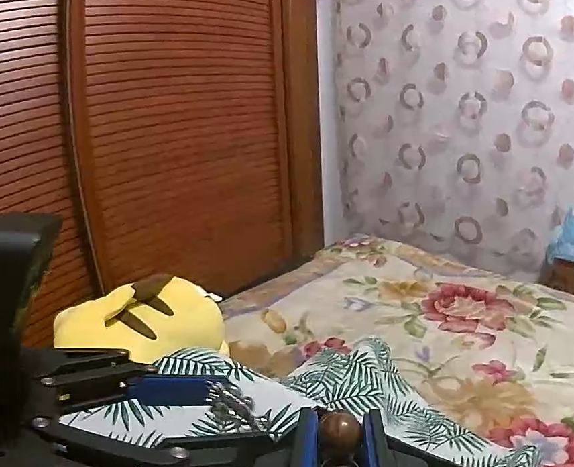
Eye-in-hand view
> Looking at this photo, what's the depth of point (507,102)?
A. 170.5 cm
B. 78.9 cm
A. 170.5 cm
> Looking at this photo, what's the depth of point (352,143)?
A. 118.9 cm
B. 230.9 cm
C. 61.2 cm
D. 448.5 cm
B. 230.9 cm
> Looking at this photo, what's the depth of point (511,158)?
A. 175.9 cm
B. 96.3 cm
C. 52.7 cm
A. 175.9 cm
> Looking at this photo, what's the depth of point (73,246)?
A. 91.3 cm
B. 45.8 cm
A. 91.3 cm
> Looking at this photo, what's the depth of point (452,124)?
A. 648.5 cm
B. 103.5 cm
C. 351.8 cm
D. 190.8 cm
D. 190.8 cm
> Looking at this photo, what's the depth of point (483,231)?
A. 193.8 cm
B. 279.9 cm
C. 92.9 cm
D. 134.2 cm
A. 193.8 cm
